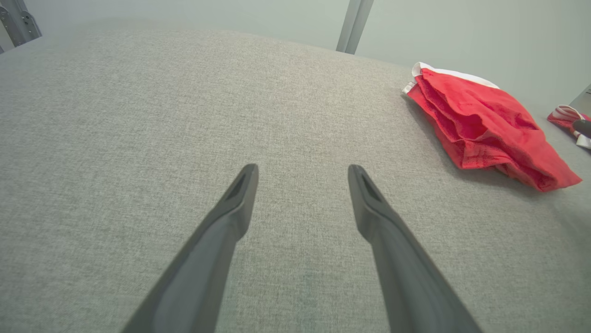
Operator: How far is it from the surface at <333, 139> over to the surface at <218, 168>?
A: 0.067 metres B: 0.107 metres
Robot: B: 0.107 metres
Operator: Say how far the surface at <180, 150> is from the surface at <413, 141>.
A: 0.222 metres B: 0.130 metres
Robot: A: 0.222 metres
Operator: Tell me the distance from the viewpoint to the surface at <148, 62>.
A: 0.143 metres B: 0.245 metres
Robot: B: 0.245 metres
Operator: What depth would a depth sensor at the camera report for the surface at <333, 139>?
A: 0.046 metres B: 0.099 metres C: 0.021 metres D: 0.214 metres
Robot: D: 0.214 metres
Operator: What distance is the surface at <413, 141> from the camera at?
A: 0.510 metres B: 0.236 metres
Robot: B: 0.236 metres
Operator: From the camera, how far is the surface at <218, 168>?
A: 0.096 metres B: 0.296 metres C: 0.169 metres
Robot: C: 0.169 metres
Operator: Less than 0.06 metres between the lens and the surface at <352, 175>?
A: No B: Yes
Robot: A: No
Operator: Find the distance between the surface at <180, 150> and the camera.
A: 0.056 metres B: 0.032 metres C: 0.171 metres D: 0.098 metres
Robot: C: 0.171 metres
